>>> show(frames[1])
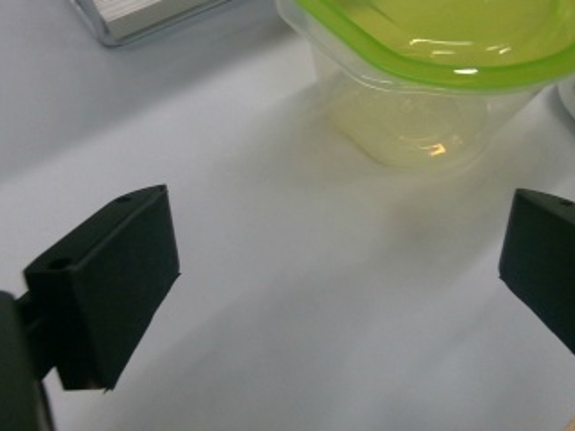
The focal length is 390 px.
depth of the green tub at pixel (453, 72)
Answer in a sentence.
In this image, the depth of the green tub at pixel (453, 72) is roughly 101 mm.
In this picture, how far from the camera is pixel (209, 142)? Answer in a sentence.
Pixel (209, 142) has a depth from the camera of 167 mm.
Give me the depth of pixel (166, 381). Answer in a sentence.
In this image, the depth of pixel (166, 381) is roughly 121 mm.
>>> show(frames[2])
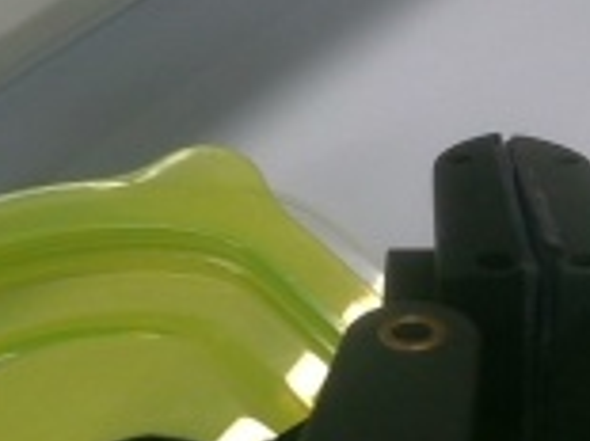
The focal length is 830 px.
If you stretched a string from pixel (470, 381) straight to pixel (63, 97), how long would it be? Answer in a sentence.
From pixel (470, 381) to pixel (63, 97) it is 152 mm.
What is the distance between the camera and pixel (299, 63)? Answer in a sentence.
The estimated depth of pixel (299, 63) from the camera is 201 mm.
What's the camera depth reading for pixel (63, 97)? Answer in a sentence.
Pixel (63, 97) sits 198 mm from the camera.
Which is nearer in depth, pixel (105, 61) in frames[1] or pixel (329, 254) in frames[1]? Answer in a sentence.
Of the two, pixel (105, 61) in frames[1] and pixel (329, 254) in frames[1], the one nearest the camera is pixel (329, 254) in frames[1].
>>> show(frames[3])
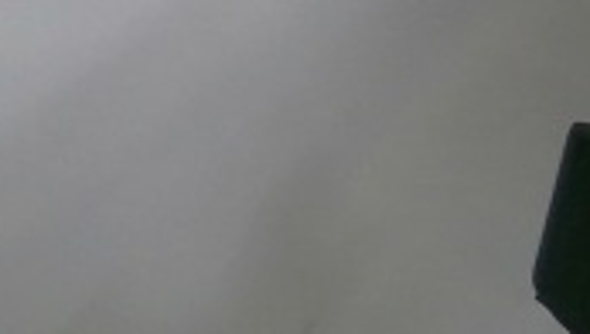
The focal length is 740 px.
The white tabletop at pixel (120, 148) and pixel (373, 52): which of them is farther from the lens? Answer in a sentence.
When the white tabletop at pixel (120, 148) and pixel (373, 52) are compared by camera distance, the farther is pixel (373, 52).
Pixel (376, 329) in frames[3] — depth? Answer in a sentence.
Measured from the camera, pixel (376, 329) in frames[3] is 156 mm away.
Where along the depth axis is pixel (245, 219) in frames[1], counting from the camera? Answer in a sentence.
The depth of pixel (245, 219) in frames[1] is 149 mm.
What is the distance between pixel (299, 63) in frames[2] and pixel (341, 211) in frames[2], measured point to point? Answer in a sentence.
Pixel (299, 63) in frames[2] and pixel (341, 211) in frames[2] are 42 mm apart.
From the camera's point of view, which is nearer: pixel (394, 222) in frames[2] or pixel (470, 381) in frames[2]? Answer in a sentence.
Comparing how far pixel (394, 222) in frames[2] and pixel (470, 381) in frames[2] are from the camera, the nearer is pixel (470, 381) in frames[2].
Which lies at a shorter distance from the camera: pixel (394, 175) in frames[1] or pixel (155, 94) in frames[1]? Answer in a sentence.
Of the two, pixel (394, 175) in frames[1] and pixel (155, 94) in frames[1], the one nearest the camera is pixel (394, 175) in frames[1].
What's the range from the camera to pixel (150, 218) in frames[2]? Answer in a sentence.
The estimated depth of pixel (150, 218) in frames[2] from the camera is 164 mm.
